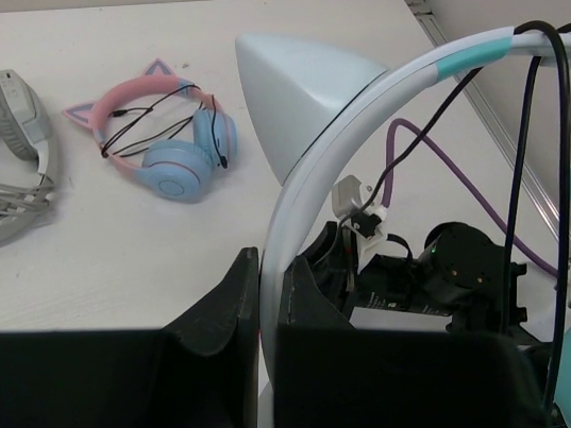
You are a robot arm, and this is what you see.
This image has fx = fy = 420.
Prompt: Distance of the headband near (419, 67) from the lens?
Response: 11.7 cm

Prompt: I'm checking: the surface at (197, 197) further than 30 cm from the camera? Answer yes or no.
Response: yes

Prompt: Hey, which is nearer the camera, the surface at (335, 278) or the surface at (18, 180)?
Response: the surface at (335, 278)

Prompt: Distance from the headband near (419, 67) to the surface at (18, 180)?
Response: 57.0 cm

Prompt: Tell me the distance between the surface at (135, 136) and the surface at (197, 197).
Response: 12.8 cm

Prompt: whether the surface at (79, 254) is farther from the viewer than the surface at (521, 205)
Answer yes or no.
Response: no

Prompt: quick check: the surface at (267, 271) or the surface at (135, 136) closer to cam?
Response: the surface at (267, 271)

